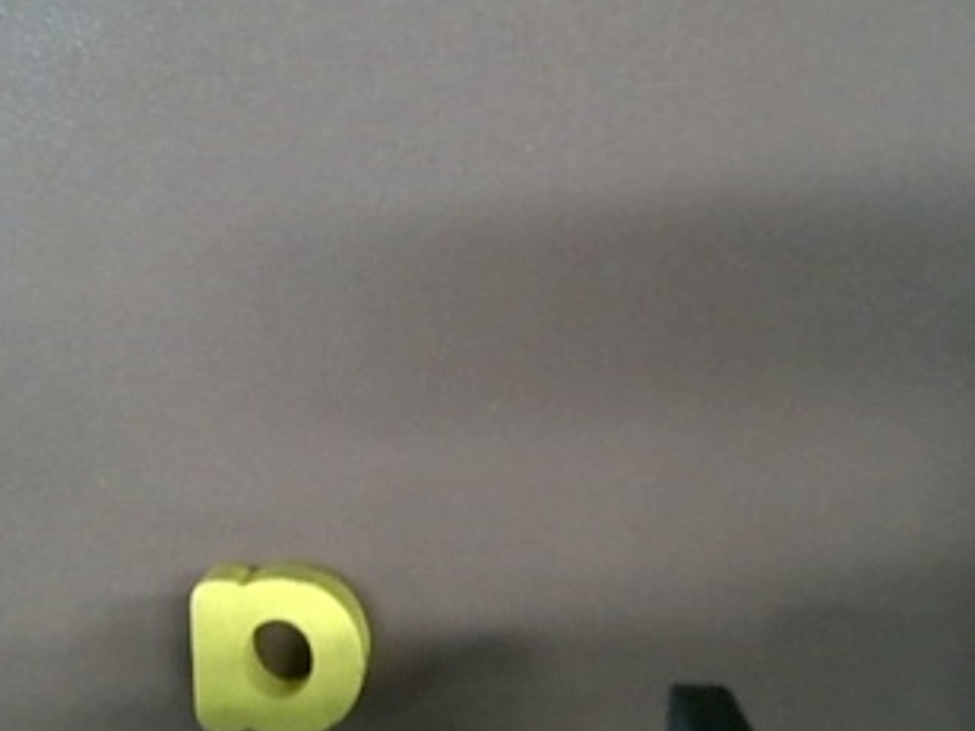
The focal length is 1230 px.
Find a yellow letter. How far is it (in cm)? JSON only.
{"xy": [242, 694], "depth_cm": 18.1}
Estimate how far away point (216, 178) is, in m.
0.178
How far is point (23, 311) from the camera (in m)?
0.182
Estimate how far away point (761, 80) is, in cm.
17.1
